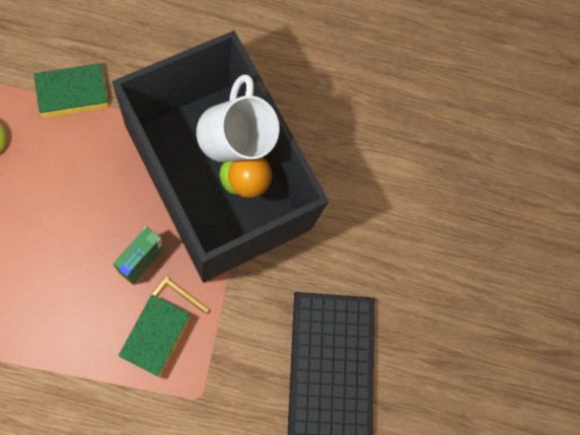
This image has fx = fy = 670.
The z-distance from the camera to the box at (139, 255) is 996 mm.
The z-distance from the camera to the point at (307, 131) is 1172 mm.
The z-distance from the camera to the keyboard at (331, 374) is 1052 mm.
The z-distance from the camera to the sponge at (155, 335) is 1016 mm.
